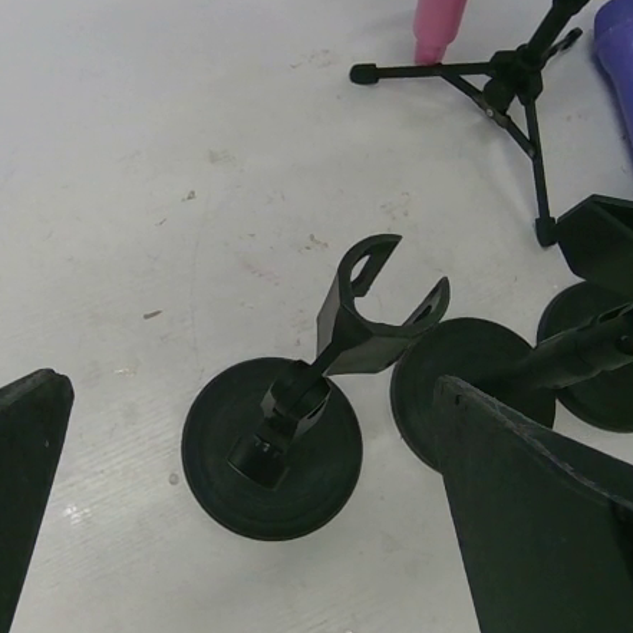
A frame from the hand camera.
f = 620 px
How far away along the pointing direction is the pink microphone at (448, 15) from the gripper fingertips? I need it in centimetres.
About 33.9 cm, forward only.
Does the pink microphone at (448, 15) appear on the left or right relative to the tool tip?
The answer is right.
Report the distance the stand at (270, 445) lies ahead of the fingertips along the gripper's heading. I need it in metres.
0.041 m from the fingertips.
